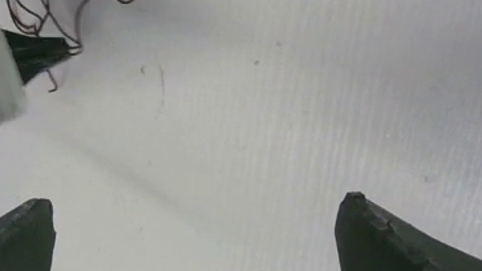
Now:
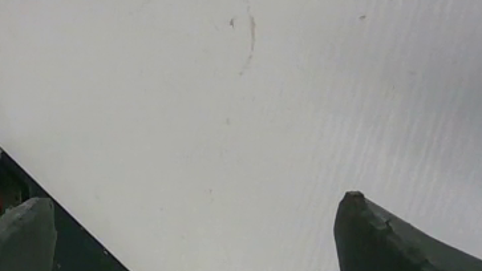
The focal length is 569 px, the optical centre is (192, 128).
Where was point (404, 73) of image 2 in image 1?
[298, 113]
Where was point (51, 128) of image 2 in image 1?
out of view
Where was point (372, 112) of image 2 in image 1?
[275, 149]
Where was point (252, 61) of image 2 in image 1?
[165, 106]
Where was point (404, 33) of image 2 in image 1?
[293, 76]
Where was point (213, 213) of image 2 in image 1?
[146, 250]
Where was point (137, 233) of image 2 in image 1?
out of view
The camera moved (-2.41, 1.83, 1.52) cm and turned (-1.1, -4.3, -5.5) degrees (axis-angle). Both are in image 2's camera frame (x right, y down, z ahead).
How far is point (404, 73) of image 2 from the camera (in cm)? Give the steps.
Same point in image 1: (298, 113)
Lens distortion: small
Corrected for the turn = (298, 113) rotated by (1.1, 4.3, 5.5) degrees = (344, 114)
Parallax in x = 344 - 404 = -60 px
Pixels from centre = 344 - 192 = 152 px
Depth = (focal length * move right - pixels from centre * move ahead) / parallax = (569 * (-2.41) - 152 * 1.52) / (-60) = (-1371.29 - 231.04) / (-60) = -1602.33 / (-60) = 26.7 cm
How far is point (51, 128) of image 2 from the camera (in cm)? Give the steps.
Same point in image 1: out of view, so can't triangulate
Depth ≈ 53.2 cm
